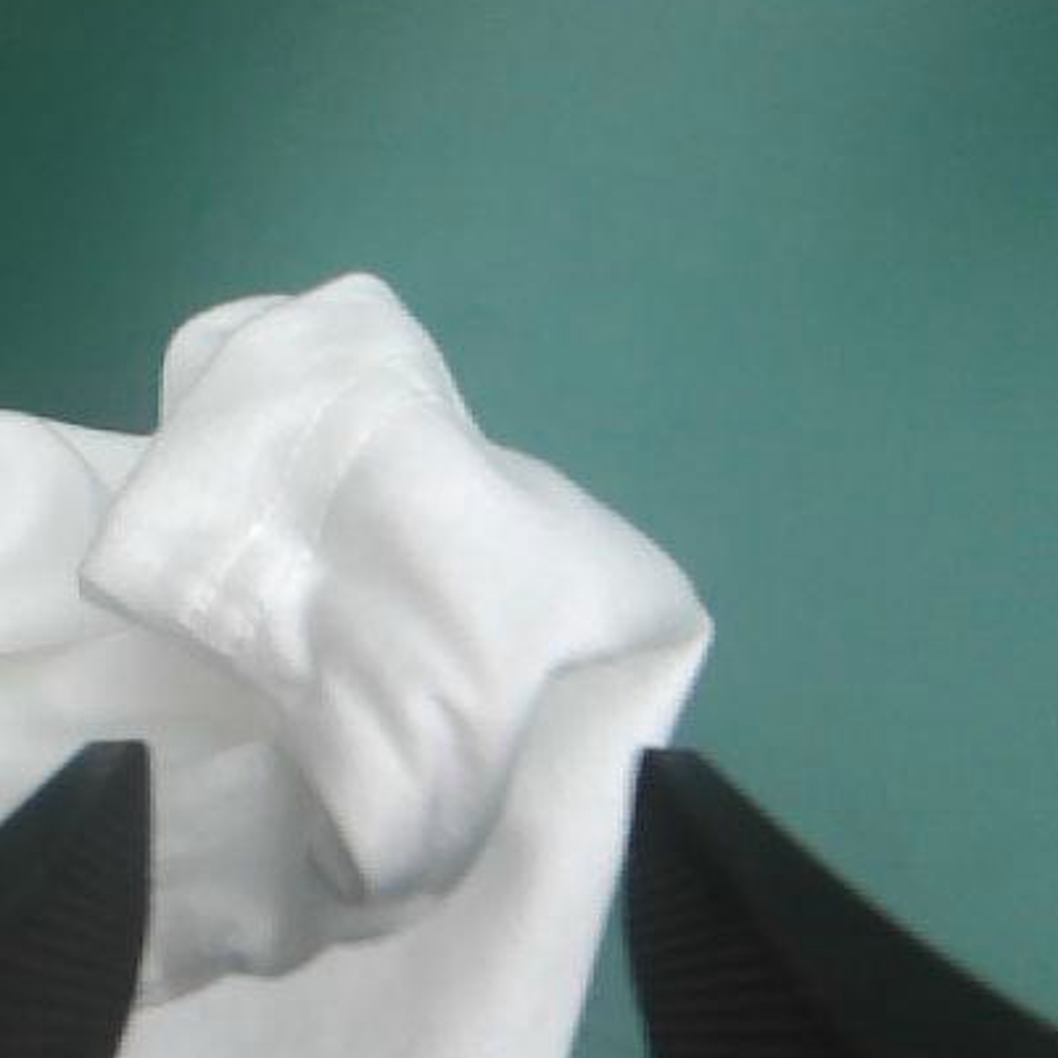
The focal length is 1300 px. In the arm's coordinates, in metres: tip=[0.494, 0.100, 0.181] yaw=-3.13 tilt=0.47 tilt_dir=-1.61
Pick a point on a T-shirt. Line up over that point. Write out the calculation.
T-shirt: at (328, 608)
Going straight down, the gripper lands at: (387, 825)
Error right in the image ≈ -0.006 m
Error up in the image ≈ 0.021 m
Image right, in the arm's axes = (cos(yaw), sin(yaw)) = (cos(-3.13), sin(-3.13)) = (-1.000, -0.012)
Image up, in the arm's axes = (-sin(yaw), cos(yaw)) = (0.012, -1.000)
Move = error right × image right + error up × image up = -0.006 × (-1.000, -0.012) + 0.021 × (0.012, -1.000) = (0.006, -0.021) m
New position = tip + move = (0.494, 0.100) + (0.006, -0.021) = (0.500, 0.079) m
Length of the move = √(0.006² + (-0.021)²) = 0.022 m
Lined up before the move (within 0.02 m)? 0.022 ≥ 0.02, so no
